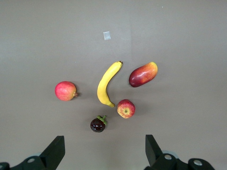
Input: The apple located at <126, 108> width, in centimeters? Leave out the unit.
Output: 7.0
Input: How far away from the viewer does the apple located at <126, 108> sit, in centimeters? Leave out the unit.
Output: 51.9
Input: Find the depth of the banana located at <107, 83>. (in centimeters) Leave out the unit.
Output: 53.9
